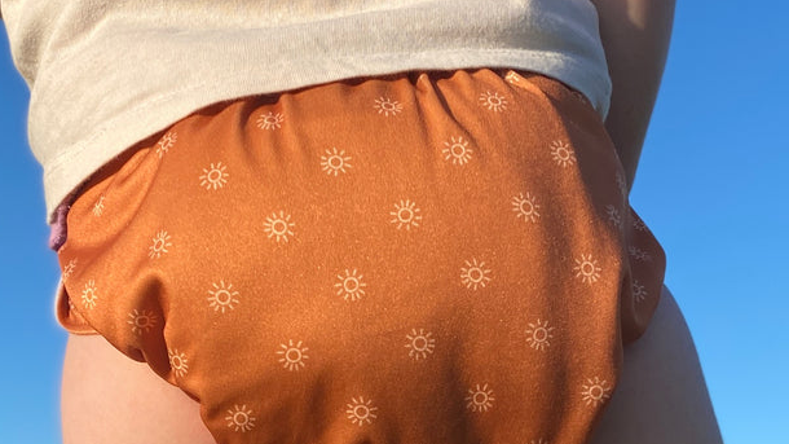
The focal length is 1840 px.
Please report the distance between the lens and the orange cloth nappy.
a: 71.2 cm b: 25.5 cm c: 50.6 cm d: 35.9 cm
a
